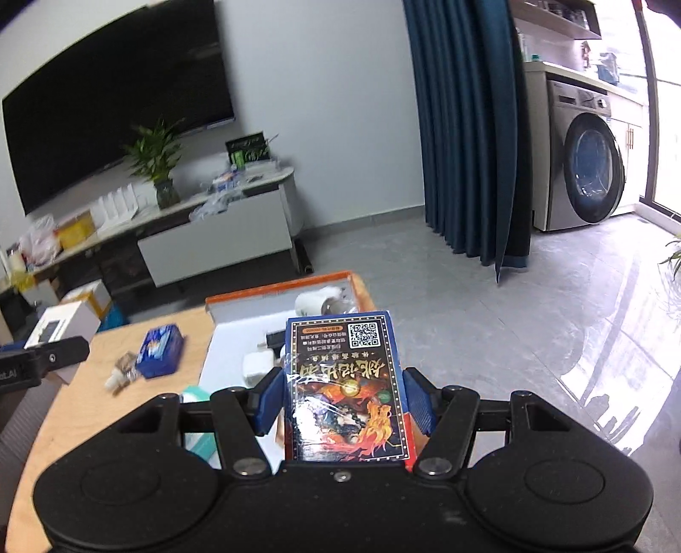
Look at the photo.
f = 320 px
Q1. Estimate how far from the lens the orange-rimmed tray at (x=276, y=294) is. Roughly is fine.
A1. About 0.46 m from the camera.

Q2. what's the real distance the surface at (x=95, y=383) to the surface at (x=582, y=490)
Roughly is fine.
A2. approx 0.58 m

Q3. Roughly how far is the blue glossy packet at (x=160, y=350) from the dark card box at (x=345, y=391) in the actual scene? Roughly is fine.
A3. Roughly 0.37 m.

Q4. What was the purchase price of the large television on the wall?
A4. The photo does not show what the television cost, so its price cannot be determined.

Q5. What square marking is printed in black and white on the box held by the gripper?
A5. A QR code

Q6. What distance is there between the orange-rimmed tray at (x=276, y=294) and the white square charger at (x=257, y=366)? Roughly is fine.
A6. That's roughly 0.14 m.

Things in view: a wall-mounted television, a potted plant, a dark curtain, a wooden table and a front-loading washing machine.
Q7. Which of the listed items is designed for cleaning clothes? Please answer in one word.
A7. Washer

